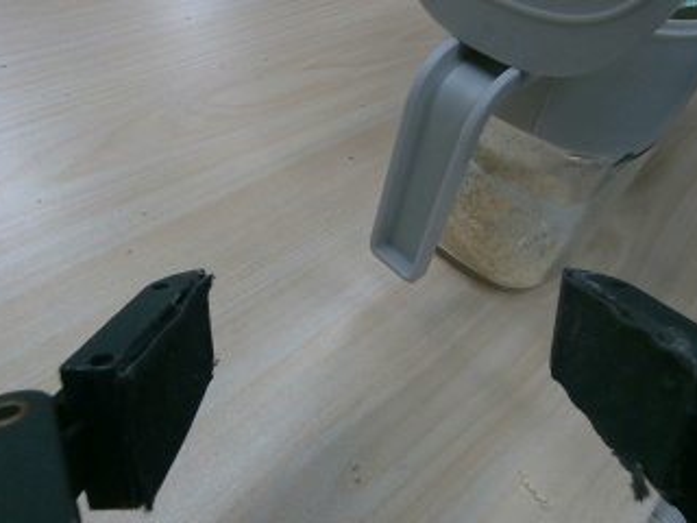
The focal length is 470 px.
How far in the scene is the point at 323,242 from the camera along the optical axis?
0.20m

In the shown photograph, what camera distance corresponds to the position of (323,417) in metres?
0.15

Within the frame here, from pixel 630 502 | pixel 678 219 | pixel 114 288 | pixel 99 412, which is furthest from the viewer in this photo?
pixel 678 219

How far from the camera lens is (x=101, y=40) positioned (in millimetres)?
294

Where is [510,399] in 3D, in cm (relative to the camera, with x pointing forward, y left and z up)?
(16.0, -5.5, -4.7)

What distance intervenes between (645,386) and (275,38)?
316mm

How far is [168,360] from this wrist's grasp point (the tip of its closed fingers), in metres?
0.05

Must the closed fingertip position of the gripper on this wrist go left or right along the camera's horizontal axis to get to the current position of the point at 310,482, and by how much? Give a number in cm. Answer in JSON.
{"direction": "left", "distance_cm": 2.0}

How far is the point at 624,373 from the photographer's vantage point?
0.254 ft

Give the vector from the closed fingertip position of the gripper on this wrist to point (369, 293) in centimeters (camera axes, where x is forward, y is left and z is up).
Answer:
(7.1, 0.1, -0.5)

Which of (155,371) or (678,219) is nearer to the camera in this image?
(155,371)

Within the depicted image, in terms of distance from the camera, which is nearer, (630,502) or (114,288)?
(630,502)

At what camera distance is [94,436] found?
0.212 ft

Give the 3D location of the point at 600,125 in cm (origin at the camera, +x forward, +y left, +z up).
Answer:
(13.0, -7.0, 3.8)

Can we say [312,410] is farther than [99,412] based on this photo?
Yes

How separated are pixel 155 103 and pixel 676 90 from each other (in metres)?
0.23

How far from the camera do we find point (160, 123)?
243 mm

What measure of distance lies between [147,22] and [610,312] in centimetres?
34.3

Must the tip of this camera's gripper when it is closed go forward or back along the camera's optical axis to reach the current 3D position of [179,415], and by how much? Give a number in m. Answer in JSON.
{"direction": "back", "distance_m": 0.034}

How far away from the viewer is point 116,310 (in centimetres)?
16.8

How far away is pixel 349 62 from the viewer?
30.7 cm

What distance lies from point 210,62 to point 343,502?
261 millimetres

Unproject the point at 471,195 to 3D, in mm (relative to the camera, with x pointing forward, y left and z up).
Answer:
(171, -44, 24)

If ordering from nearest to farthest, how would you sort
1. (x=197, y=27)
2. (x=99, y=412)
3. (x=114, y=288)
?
(x=99, y=412) → (x=114, y=288) → (x=197, y=27)

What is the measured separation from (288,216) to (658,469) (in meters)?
0.16

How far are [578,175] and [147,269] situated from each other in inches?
6.15

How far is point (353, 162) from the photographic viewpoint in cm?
23.8
